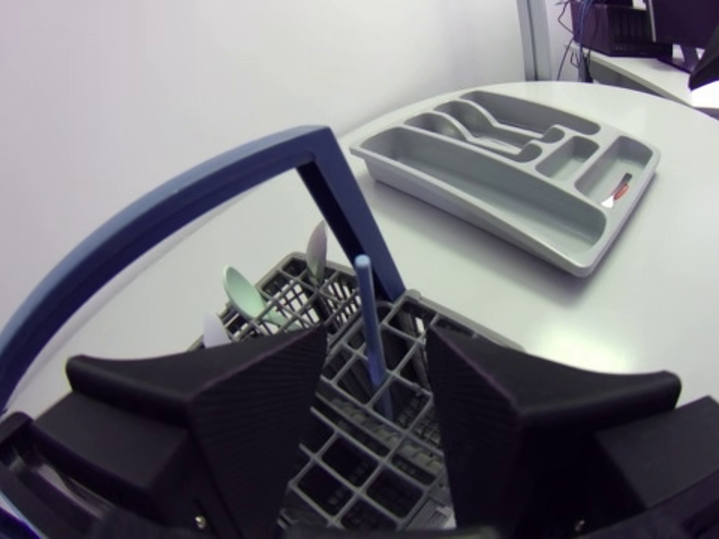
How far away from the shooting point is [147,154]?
45.3cm

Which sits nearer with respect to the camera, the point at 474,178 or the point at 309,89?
the point at 474,178

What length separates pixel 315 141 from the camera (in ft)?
0.317

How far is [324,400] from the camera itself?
131mm

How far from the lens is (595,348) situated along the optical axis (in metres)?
0.213

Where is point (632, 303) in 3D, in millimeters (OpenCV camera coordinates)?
(233, 34, 222)

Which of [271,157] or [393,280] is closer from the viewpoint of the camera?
[271,157]

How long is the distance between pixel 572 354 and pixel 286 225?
1.258 feet

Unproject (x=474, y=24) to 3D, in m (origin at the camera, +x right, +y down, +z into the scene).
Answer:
(0.320, -0.710, 0.757)

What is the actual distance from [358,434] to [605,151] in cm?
42.1

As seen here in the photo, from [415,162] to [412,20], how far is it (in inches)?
18.30

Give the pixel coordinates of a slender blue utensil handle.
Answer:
[369, 324]

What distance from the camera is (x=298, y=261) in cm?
19.9

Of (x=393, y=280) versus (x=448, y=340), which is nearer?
(x=448, y=340)

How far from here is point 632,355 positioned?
193mm

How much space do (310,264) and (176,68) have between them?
1.599 ft

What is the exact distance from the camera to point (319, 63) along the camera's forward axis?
57.3 cm

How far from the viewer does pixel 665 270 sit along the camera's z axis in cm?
22.6
